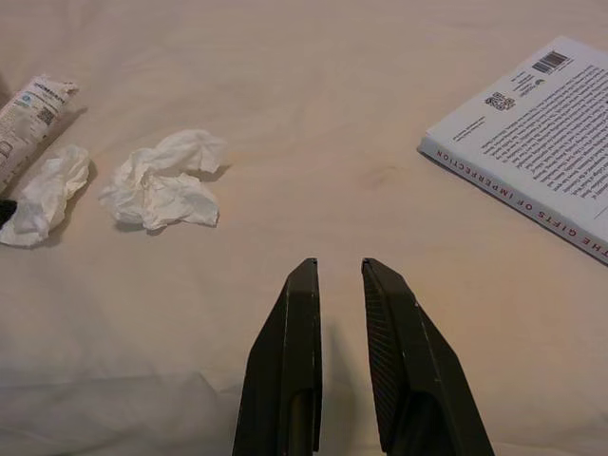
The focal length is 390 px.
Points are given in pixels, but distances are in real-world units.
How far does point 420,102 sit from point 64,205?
0.24m

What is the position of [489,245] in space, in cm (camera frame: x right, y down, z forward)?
(9.1, 1.1, 19.0)

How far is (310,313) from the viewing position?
0.08 m

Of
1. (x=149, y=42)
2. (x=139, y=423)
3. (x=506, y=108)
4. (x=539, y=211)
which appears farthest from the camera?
(x=149, y=42)

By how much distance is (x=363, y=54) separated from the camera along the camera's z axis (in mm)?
321

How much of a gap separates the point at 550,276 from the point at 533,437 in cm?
6.9

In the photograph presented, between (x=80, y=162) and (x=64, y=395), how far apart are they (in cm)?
13.9

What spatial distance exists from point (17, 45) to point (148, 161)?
0.27 metres

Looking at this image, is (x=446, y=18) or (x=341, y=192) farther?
(x=446, y=18)

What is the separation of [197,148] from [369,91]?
137 millimetres

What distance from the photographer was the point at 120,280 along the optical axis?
187 millimetres

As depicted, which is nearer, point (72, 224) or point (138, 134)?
point (72, 224)

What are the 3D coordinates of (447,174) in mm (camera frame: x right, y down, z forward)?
(84, -29, 225)

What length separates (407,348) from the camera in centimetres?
7.2

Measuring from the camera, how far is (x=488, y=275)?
7.02 inches

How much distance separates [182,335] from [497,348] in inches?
5.21

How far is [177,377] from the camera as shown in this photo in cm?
16.2

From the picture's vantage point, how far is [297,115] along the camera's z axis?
0.27 m

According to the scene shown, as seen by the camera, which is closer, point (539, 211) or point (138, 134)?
point (539, 211)

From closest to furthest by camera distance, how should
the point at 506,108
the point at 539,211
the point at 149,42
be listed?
the point at 539,211 < the point at 506,108 < the point at 149,42

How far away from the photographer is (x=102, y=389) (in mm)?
166

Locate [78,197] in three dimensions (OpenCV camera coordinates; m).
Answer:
(-0.133, -0.016, 0.227)

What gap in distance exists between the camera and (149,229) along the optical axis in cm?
20.7
